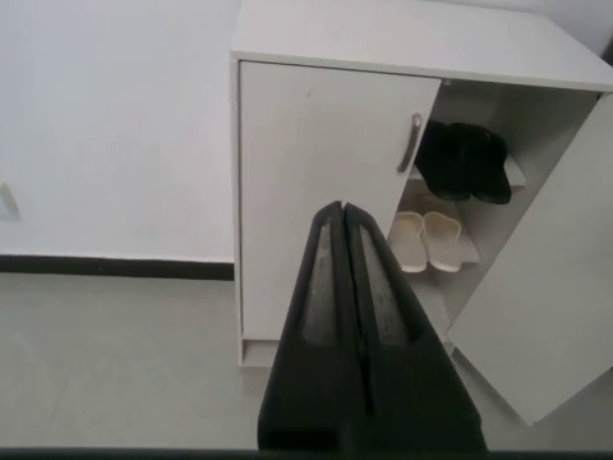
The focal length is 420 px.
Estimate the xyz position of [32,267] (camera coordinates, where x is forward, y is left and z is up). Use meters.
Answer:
(0.905, 0.591, -0.081)

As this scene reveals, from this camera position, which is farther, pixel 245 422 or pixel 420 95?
pixel 245 422

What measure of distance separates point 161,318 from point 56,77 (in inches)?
19.22

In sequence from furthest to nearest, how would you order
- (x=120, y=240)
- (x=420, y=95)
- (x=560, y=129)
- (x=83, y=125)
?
(x=120, y=240)
(x=83, y=125)
(x=560, y=129)
(x=420, y=95)

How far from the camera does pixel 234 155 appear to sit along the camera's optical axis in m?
0.44

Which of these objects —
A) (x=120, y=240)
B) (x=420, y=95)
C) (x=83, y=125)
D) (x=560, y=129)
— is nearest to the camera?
(x=420, y=95)

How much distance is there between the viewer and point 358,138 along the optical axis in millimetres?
446

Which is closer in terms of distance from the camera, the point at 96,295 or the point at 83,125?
the point at 83,125

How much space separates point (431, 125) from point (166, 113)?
0.41 metres

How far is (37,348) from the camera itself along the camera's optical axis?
812mm

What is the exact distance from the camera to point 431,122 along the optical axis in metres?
0.63

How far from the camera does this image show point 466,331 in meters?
0.74

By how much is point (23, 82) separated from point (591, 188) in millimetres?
780

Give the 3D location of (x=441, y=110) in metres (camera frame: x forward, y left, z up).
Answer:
(0.687, -0.219, 0.195)

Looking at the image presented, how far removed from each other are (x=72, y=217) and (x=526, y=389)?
86.5 centimetres

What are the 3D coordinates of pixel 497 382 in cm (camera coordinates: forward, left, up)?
(71.5, -32.7, -26.2)

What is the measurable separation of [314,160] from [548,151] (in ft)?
1.04

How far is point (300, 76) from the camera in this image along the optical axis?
391 mm

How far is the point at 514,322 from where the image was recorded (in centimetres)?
64.2

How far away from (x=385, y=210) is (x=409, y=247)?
19.1 centimetres

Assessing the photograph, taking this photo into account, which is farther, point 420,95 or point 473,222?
point 473,222

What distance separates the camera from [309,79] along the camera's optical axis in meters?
0.40

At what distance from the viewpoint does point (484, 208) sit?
704 mm
